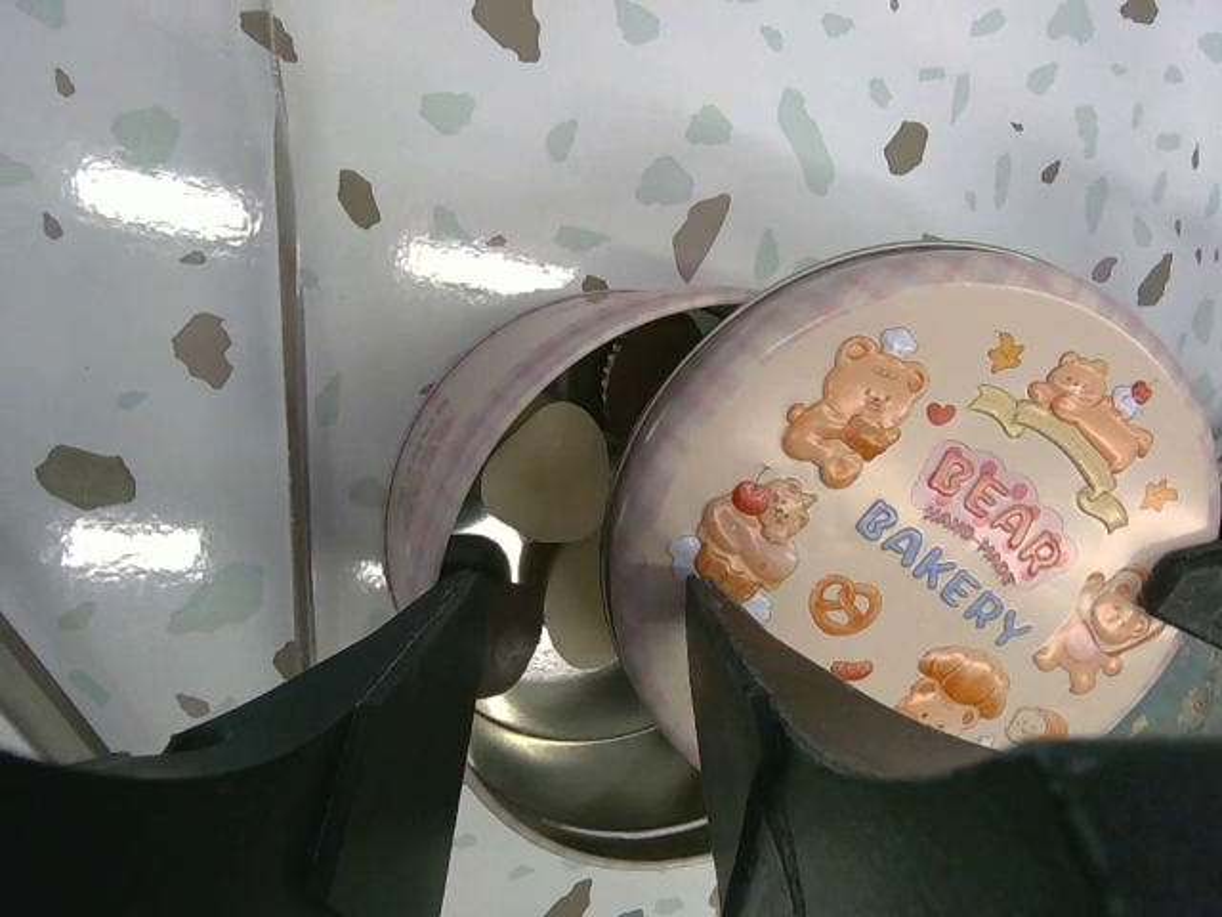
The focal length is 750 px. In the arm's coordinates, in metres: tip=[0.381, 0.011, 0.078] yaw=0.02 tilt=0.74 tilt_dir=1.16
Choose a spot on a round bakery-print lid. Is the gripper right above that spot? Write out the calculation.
Round bakery-print lid: at (936, 459)
Spot straight below the gripper: (537, 542)
Error right in the picture ~ 0.068 m
Error up in the picture ~ 0.026 m
Picture right, in the arm's axes = (cos(yaw), sin(yaw)) = (cos(0.02), sin(0.02)) = (1.000, 0.020)
Picture up, in the arm's axes = (-sin(yaw), cos(yaw)) = (-0.020, 1.000)
Move = error right * picture right + error up * picture up = 0.068 * (1.000, 0.020) + 0.026 * (-0.020, 1.000) = (0.067, 0.027) m
Goal = tip + move = (0.381, 0.011) + (0.067, 0.027) = (0.448, 0.038) m
Length of the move = sqrt(0.067**2 + 0.027**2) = 0.072 m
Lined up (within 0.02 m)? 0.072 >= 0.02, so no
